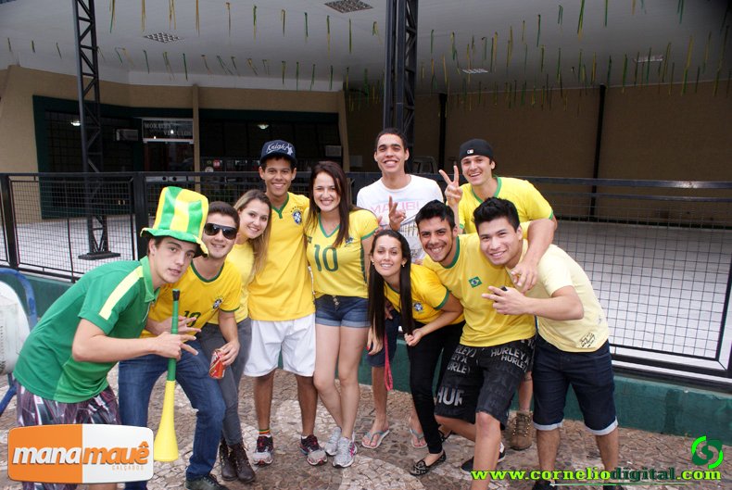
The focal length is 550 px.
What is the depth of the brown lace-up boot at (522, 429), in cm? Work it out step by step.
Endpoints: (522, 412), (520, 451)
Physical size ~ 23.3 cm
Size in the image = sqrt((522 - 520)**2 + (451 - 412)**2) = 39 px
Depth = focal length * physical size / size in the image = 550 * 23.3 / 39 = 328.6 cm
